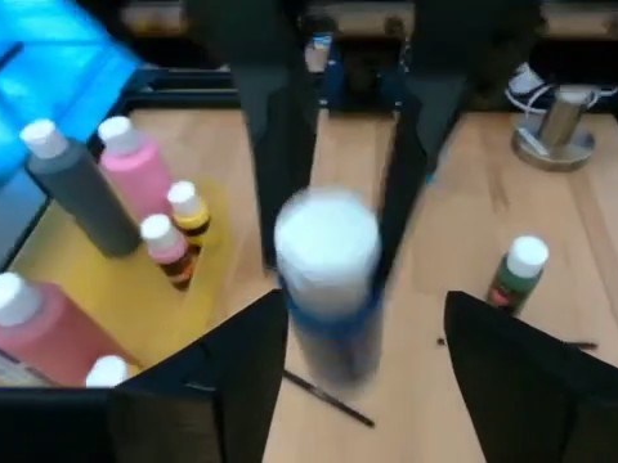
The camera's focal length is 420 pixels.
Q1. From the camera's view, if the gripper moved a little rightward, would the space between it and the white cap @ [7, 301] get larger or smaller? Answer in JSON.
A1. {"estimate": "larger"}

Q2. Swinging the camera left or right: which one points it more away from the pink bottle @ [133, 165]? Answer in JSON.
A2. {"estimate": "right"}

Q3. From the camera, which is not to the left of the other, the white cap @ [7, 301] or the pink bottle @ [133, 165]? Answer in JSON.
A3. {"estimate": "the pink bottle"}

